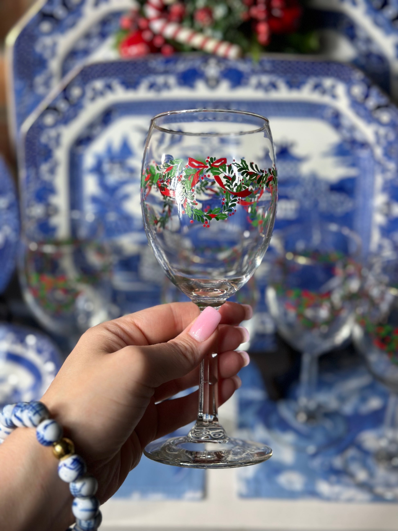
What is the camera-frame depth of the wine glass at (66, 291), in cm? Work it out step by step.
Edge pixels: (73, 239), (73, 344)
Real size across the view ≈ 15.6 cm
Size in pixels = 344 − 239 = 105 px
Focal length ≈ 520 px
Distance from the camera = focal length × real size ÷ size in pixels = 520 × 15.6 ÷ 105 = 77.3 cm
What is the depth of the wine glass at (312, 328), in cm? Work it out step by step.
Edge pixels: (330, 222), (310, 445)
Real size across the view ≈ 32.0 cm
Size in pixels = √((330 − 310)² + (445 − 222)²) = 224 px
Distance from the camera = focal length × real size ÷ size in pixels = 520 × 32.0 ÷ 224 = 74.3 cm
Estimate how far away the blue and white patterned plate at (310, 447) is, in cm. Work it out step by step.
Edge pixels: (238, 475), (397, 475)
Real size across the view ≈ 21.0 cm
Size in pixels = 397 − 238 = 159 px
Distance from the camera = focal length × real size ÷ size in pixels = 520 × 21.0 ÷ 159 = 68.7 cm
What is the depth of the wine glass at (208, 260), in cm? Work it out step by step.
Edge pixels: (206, 109), (206, 467)
Real size across the view ≈ 26.0 cm
Size in pixels = 467 − 109 = 358 px
Distance from the camera = focal length × real size ÷ size in pixels = 520 × 26.0 ÷ 358 = 37.8 cm
